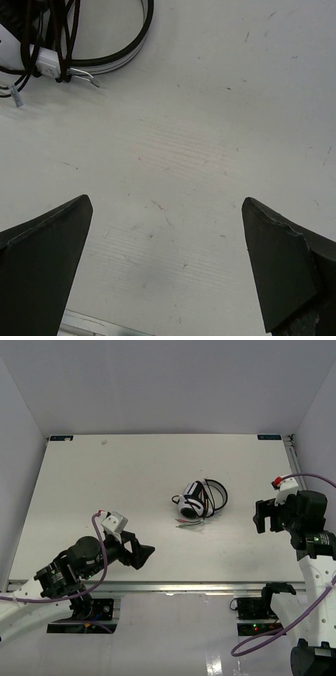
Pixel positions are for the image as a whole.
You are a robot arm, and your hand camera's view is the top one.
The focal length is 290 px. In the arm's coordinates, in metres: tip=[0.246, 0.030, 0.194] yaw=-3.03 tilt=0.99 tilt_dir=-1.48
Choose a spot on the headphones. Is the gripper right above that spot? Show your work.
Headphones: pixel (33, 29)
Going straight down, the gripper lands at: (167, 201)
Error right in the image ≈ -0.129 m
Error up in the image ≈ 0.160 m
Image right, in the arm's axes = (cos(yaw), sin(yaw)) = (cos(-3.03), sin(-3.03)) = (-0.994, -0.111)
Image up, in the arm's axes = (-sin(yaw), cos(yaw)) = (0.111, -0.994)
Move = error right × image right + error up × image up = -0.129 × (-0.994, -0.111) + 0.160 × (0.111, -0.994) = (0.146, -0.145) m
Goal = tip + move = (0.246, 0.030) + (0.146, -0.145) = (0.392, -0.115) m
Distance to move = √(0.146² + (-0.145)²) = 0.206 m
Lined up (within 0.02 m)? 0.206 ≥ 0.02, so no
